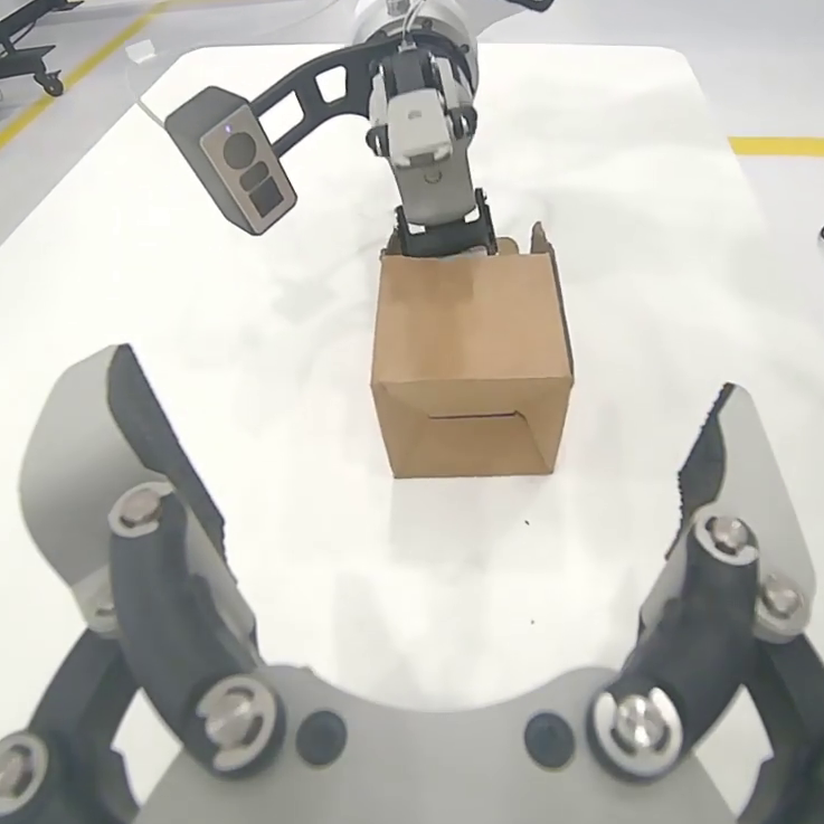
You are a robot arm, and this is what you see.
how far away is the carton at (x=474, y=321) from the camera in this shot 229 mm
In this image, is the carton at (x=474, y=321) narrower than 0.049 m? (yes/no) no
